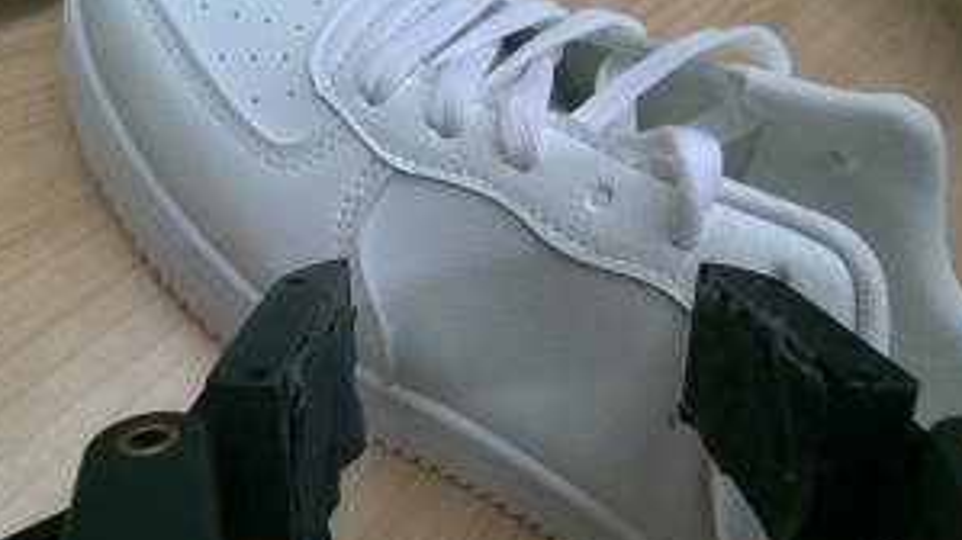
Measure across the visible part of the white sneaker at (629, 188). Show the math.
True size ≈ 11.0 cm
Edge pixels: (451, 470), (729, 33)
Size in pixels = √((729 − 451)² + (470 − 33)²) = 518 px
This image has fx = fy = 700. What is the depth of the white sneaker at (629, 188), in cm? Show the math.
Distance = focal length × true size / size in pixels = 700 × 11.0 / 518 = 14.9 cm
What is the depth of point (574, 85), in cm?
14.5
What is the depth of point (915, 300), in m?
0.136
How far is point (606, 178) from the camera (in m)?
0.124
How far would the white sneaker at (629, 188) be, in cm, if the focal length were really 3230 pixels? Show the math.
Distance = focal length × true size / size in pixels = 3230 × 11.0 / 518 = 68.6 cm
